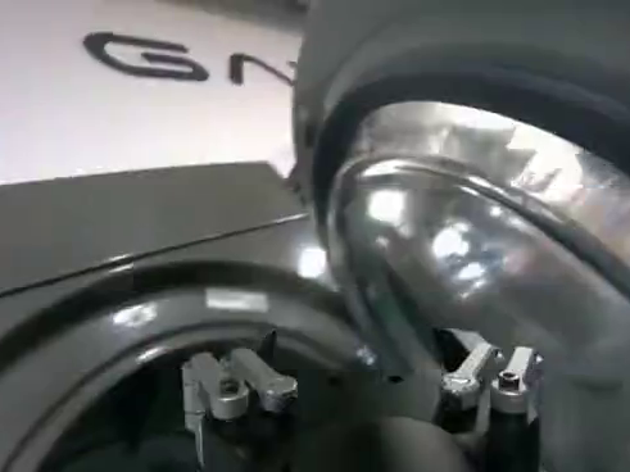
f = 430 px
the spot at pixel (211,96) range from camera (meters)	2.341
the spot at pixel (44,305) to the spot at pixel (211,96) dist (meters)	2.115
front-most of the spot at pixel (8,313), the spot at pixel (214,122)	spot at pixel (8,313)
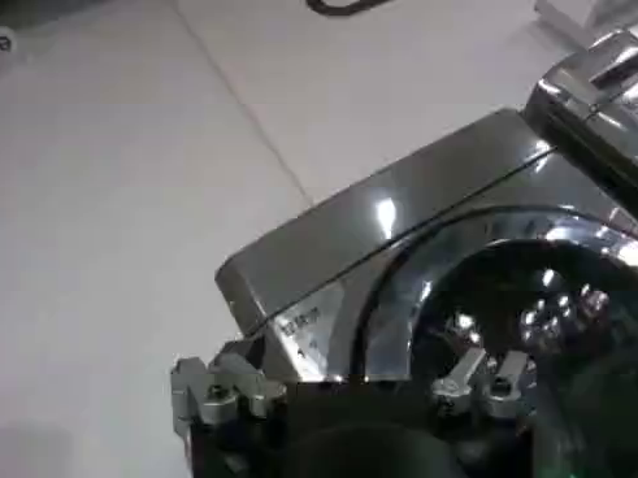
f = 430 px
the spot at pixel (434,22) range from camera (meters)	2.232
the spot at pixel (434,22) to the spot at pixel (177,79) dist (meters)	1.355
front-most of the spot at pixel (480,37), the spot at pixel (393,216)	spot at pixel (393,216)
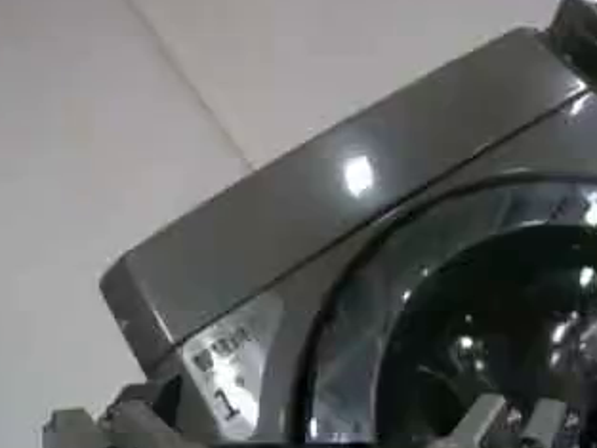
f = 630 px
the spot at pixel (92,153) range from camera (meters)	1.795
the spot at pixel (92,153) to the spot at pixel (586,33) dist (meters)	1.345
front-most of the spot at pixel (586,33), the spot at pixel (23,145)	spot at pixel (586,33)
